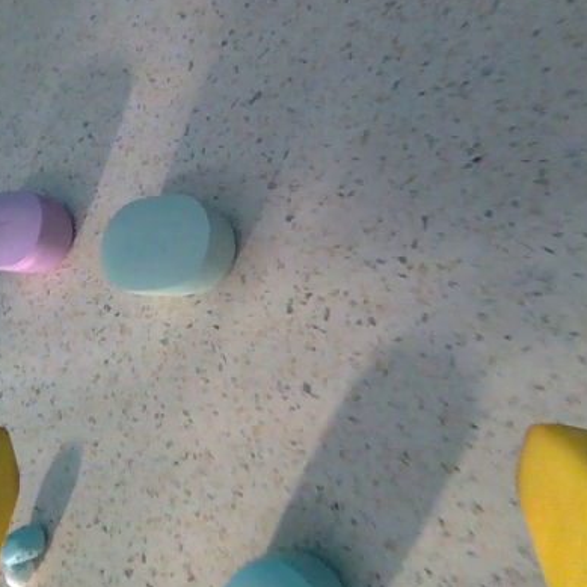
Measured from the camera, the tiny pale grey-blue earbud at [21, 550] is 258 millimetres away.
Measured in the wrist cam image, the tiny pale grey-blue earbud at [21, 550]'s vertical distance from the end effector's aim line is 165 millimetres down.
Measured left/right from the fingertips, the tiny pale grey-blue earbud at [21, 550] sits 105 millimetres left.
